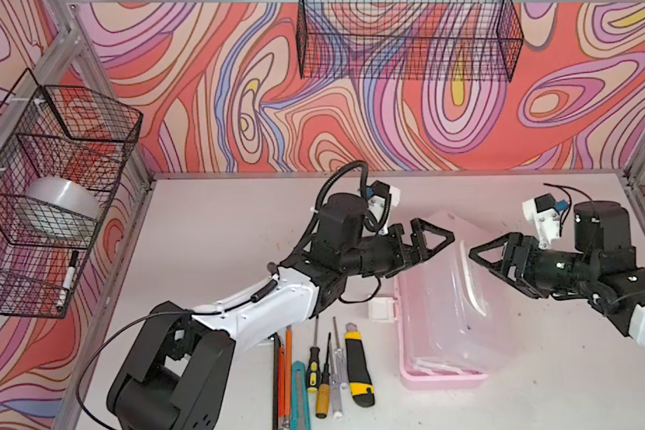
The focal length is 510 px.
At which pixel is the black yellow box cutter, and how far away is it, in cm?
(363, 390), 88.7 cm
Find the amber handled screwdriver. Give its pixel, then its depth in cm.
(323, 401), 86.6 cm
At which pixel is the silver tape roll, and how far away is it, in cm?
(68, 192), 75.1 cm
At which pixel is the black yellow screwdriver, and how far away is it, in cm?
(313, 371), 89.7 cm
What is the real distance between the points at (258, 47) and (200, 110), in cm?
20.9
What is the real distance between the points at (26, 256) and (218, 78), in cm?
51.5
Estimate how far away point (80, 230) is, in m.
0.741
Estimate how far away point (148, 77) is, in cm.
107.4
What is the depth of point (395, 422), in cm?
86.3
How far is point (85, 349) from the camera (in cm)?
99.4
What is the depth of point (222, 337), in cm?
49.0
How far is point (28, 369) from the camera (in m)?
0.851
